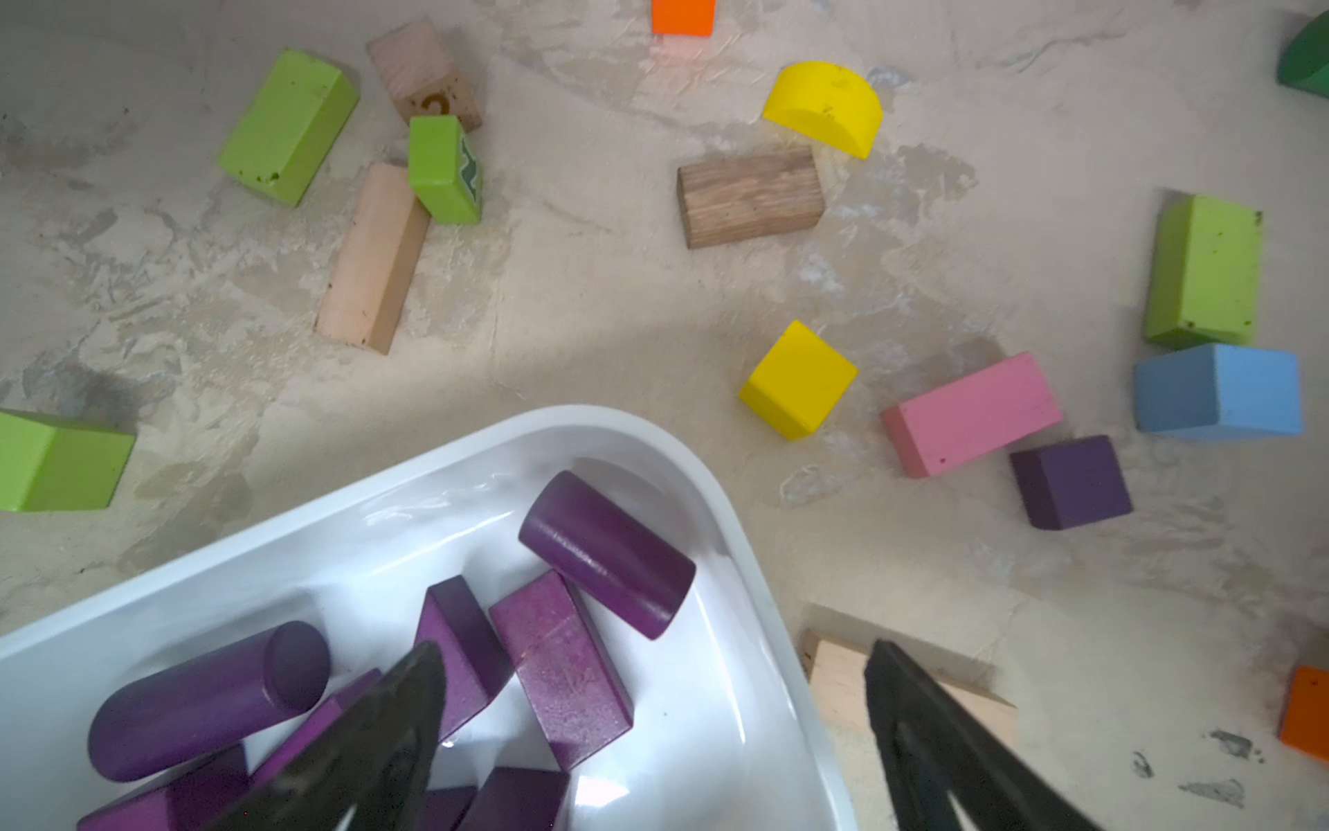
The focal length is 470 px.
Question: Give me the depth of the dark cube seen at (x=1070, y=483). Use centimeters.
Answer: 18.5

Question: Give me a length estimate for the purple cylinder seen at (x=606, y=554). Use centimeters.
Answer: 6.2

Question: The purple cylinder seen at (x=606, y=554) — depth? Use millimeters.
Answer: 166

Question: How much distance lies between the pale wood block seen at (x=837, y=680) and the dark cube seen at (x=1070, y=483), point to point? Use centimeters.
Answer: 11.8

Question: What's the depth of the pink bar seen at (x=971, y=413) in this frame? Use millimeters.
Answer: 189

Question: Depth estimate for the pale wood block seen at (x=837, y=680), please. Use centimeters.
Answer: 17.3

